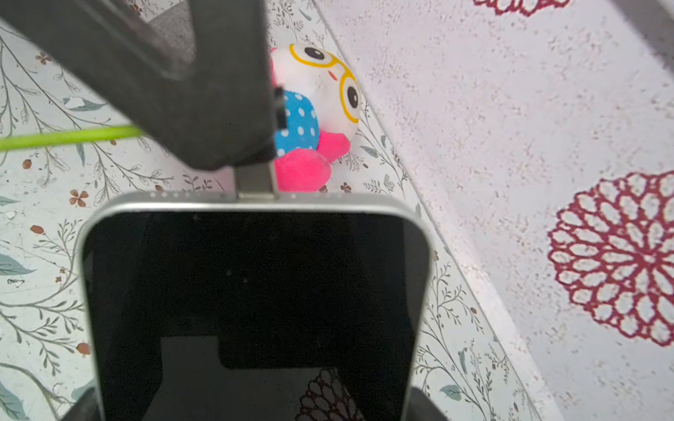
What's the depth to the point at (646, 386)?
=> Its depth is about 19.7 inches.
The point at (620, 291) to the point at (544, 108), how far?
=> Estimated: 8.2 inches.
What's the camera's distance to the point at (620, 291)?
=> 19.7 inches from the camera.
Find the depth of the point at (520, 166).
=> The camera is 21.3 inches from the point at (520, 166).
Let me know the depth of the point at (599, 110).
=> Its depth is about 19.1 inches.
How far does the camera sit from the point at (544, 108)?
=> I'd say 20.3 inches.
Give me the direct distance from the point at (520, 166) to the point at (599, 110).
=> Best guess: 3.7 inches.
The point at (625, 27) is how far from the camera?
=> The camera is 18.2 inches from the point at (625, 27).
